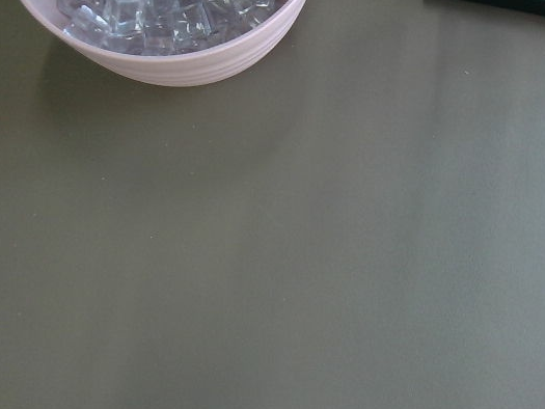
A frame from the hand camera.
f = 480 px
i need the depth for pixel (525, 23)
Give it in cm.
Approx. 37.4 cm
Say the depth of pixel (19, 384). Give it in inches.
Approx. 12.7 in
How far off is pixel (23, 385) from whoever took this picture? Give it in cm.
Approx. 32.3 cm
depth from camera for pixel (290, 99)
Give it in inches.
Approx. 14.4 in
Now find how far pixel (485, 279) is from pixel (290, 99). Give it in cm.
Approx. 19.2 cm
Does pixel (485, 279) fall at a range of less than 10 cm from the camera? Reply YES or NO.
NO
